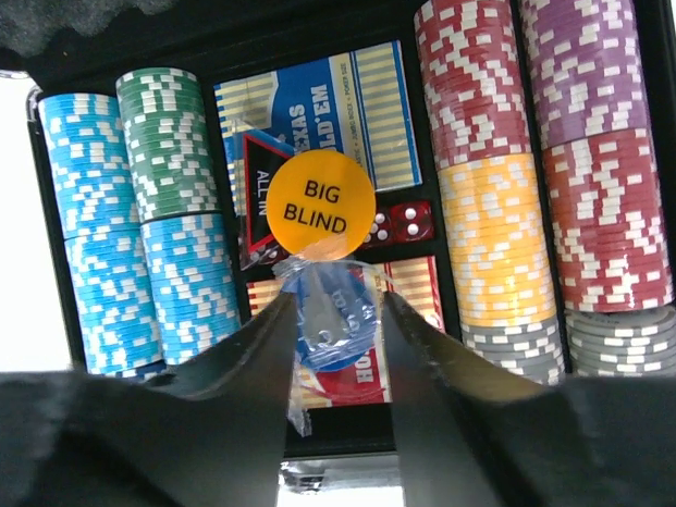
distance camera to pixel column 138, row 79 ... 7.5 inches
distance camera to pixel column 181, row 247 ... 7.6 inches
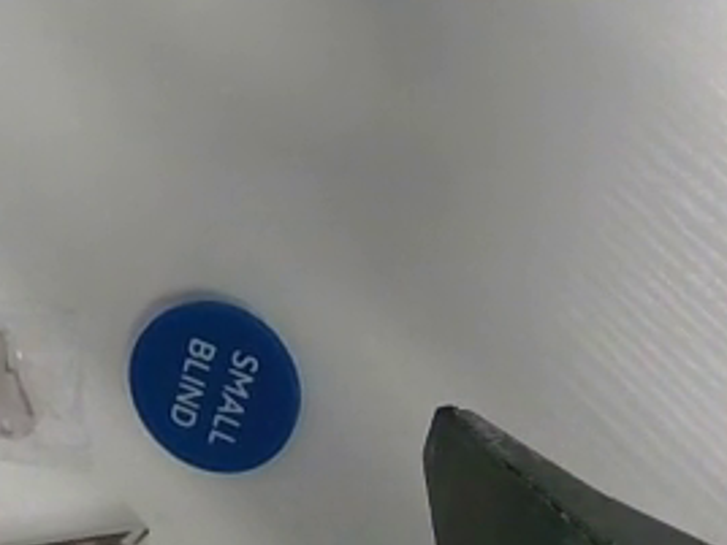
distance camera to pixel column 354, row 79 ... 9.9 inches
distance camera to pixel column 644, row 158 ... 9.5 inches
